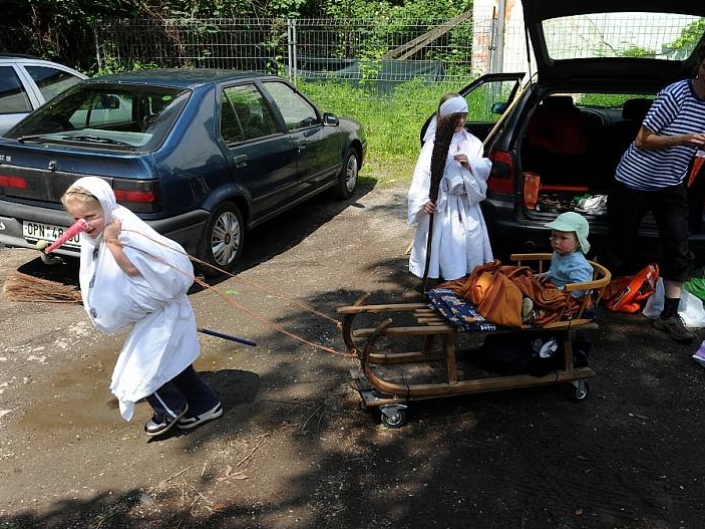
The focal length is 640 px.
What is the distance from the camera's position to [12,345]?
4459 millimetres

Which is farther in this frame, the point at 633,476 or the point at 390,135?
the point at 390,135

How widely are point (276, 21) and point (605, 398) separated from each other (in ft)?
33.2

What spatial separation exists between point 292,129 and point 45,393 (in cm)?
380

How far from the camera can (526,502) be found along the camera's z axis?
2.95m

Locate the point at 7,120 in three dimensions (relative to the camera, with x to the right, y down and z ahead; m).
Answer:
(-3.76, -1.57, 7.02)

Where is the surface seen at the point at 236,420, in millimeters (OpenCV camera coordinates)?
(-653, 873, 3606)

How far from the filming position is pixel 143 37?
41.3 ft

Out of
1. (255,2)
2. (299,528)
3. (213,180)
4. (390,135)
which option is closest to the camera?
(299,528)

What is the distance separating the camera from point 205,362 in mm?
4272

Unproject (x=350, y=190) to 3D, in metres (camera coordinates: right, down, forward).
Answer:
(-0.03, -0.97, 8.41)

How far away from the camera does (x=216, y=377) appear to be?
4.06 metres

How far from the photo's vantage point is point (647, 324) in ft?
15.8

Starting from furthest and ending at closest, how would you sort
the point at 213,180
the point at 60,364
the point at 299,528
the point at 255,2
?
the point at 255,2 > the point at 213,180 > the point at 60,364 > the point at 299,528

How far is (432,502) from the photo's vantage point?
9.69ft

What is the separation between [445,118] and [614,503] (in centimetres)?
251

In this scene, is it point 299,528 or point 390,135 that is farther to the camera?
point 390,135

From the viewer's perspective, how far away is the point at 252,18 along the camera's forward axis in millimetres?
13078

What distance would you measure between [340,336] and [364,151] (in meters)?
4.54

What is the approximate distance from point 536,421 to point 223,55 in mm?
10777

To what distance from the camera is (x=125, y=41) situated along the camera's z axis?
1259 cm

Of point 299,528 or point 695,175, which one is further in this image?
point 695,175

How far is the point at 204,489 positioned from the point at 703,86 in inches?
154
